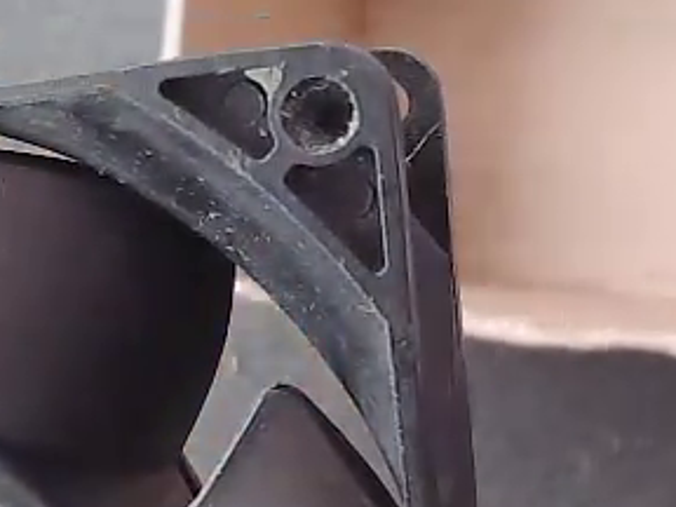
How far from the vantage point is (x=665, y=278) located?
34.9 centimetres

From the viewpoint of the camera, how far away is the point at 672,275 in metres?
0.35

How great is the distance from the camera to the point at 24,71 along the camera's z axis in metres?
0.49

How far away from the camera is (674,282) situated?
0.35 m

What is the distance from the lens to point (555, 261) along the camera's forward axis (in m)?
0.37

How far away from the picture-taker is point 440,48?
1.264 feet

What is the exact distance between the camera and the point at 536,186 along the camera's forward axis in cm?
36.9
